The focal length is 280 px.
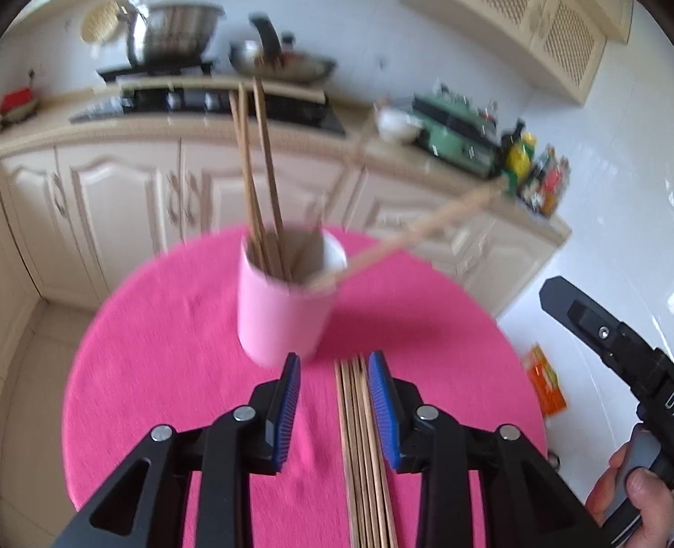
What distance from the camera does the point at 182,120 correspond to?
447mm

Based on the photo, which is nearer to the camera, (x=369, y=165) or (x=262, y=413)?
(x=262, y=413)

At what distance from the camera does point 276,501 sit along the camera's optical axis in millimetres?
152

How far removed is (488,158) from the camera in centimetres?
68.2

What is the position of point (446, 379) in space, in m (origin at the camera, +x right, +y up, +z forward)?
(0.127, -0.120, 0.287)

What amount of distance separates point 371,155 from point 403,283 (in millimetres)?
304

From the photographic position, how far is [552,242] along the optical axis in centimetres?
76.7

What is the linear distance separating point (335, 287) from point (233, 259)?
0.613 ft

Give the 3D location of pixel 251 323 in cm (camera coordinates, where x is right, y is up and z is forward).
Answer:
(-6.8, -3.8, 21.1)

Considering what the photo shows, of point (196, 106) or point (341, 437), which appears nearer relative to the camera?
point (341, 437)

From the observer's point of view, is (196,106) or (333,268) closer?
(333,268)

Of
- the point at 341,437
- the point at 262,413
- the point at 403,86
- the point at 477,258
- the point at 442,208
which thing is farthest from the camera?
the point at 403,86

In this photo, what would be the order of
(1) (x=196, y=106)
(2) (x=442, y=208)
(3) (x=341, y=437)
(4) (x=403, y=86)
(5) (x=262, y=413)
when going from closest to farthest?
(5) (x=262, y=413), (3) (x=341, y=437), (1) (x=196, y=106), (2) (x=442, y=208), (4) (x=403, y=86)

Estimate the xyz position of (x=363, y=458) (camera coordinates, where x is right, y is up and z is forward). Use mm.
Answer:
(23, -153, 195)

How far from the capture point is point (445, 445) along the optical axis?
6.1 cm

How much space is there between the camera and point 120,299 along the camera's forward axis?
232 millimetres

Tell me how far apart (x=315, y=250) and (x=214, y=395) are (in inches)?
5.96

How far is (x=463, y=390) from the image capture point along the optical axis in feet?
0.922

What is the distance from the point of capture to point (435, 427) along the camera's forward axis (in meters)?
0.069

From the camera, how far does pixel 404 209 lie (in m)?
0.653

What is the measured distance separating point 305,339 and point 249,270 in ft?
0.252

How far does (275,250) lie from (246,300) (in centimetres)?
4.5

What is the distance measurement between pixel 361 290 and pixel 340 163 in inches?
12.66
